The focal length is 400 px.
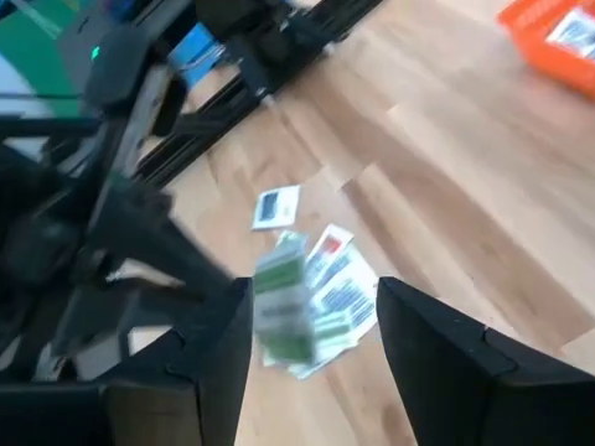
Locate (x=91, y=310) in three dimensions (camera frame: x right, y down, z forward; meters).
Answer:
(-0.079, 0.033, 0.149)

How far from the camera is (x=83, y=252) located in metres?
0.153

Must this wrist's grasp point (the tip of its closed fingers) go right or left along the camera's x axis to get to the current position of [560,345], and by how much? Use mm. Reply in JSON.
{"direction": "right", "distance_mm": 166}

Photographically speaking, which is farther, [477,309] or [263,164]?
[263,164]

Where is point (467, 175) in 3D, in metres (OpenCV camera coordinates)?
(0.150, -0.042, 0.358)

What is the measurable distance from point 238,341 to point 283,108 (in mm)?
491

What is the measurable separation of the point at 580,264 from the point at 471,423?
10.85 inches

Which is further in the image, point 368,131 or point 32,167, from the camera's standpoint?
point 368,131

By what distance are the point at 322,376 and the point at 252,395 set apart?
0.073m

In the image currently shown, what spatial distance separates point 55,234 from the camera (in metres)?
0.143

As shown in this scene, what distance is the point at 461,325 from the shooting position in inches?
3.01

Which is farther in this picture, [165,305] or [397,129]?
[397,129]

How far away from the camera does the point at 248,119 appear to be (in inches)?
22.44

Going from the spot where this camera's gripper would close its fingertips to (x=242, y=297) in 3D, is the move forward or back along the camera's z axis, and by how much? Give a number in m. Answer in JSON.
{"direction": "back", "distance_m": 0.020}

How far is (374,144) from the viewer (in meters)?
0.429

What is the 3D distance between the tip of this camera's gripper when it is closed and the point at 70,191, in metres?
0.110

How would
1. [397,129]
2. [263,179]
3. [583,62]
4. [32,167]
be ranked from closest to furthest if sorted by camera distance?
[32,167], [583,62], [397,129], [263,179]

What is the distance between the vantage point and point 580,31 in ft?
1.144

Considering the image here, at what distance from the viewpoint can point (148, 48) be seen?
0.149 m

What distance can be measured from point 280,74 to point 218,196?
0.190 metres

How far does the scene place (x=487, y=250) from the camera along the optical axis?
31.9cm

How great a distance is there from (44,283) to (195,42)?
2.371ft

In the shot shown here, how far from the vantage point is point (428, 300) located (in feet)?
0.292

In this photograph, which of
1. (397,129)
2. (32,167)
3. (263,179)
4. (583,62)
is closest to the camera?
(32,167)

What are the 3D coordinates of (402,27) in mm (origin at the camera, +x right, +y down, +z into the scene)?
(128, -239, 493)

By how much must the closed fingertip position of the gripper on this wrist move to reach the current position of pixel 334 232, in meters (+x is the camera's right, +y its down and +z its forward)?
(0.030, -0.009, 0.293)

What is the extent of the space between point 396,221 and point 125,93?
0.915ft
